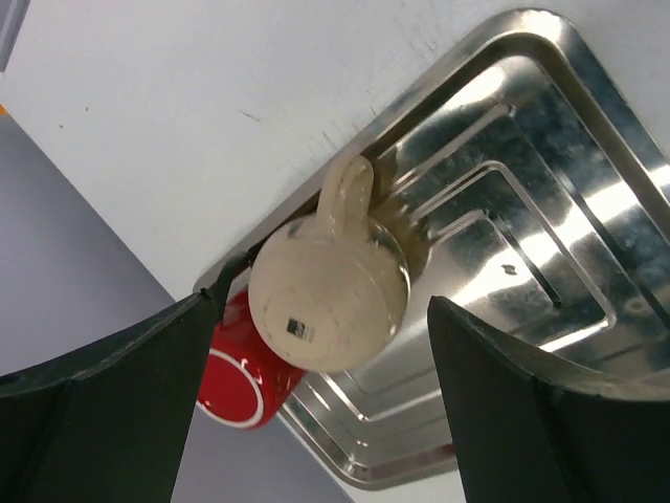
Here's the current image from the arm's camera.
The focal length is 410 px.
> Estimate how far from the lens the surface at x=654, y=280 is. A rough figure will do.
roughly 24 cm
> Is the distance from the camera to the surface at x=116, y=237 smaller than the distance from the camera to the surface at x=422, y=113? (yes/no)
no
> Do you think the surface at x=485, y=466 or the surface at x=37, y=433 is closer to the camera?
the surface at x=37, y=433
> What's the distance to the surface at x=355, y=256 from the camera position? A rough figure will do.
roughly 23 cm
